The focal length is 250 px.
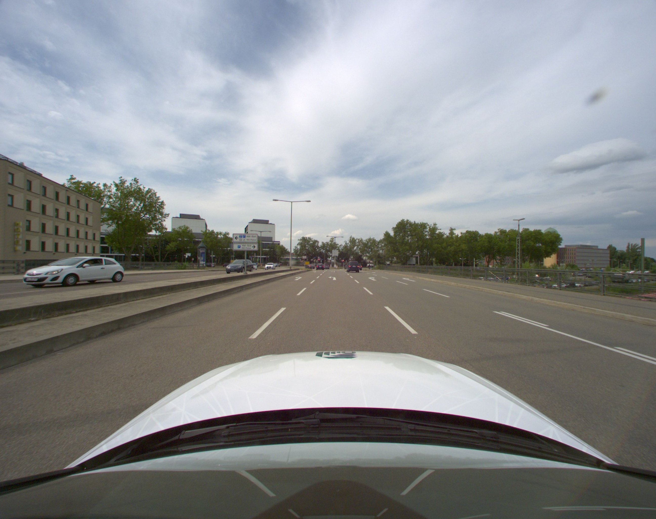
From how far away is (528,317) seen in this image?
7.02 m

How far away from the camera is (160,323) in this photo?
606cm

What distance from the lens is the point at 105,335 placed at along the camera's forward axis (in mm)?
5141

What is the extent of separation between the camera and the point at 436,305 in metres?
8.59

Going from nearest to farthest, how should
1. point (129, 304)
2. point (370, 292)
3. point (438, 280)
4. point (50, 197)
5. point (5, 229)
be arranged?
point (129, 304) → point (370, 292) → point (438, 280) → point (5, 229) → point (50, 197)

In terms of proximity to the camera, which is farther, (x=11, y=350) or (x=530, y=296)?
(x=530, y=296)

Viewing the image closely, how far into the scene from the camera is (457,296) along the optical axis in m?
11.1

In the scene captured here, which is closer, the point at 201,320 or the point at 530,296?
the point at 201,320

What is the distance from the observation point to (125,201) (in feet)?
189

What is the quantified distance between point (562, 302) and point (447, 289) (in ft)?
17.1

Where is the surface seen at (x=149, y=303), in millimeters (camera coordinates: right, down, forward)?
(-5423, 1322, 7272)

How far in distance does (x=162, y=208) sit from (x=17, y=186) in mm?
32201

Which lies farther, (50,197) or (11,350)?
(50,197)

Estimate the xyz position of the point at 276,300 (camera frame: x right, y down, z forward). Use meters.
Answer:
(-2.15, 1.60, 9.40)

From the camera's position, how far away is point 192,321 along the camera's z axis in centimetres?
630

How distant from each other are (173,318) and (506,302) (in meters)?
11.4

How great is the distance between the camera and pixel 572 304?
28.0 ft

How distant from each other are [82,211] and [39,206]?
40.0ft

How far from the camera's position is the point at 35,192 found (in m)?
35.4

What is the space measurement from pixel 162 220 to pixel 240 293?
2657 inches

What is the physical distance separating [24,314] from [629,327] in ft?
44.7

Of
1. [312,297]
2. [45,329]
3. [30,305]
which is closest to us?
[45,329]

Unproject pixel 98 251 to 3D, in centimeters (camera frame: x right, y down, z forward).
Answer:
(-5099, -134, 5344)
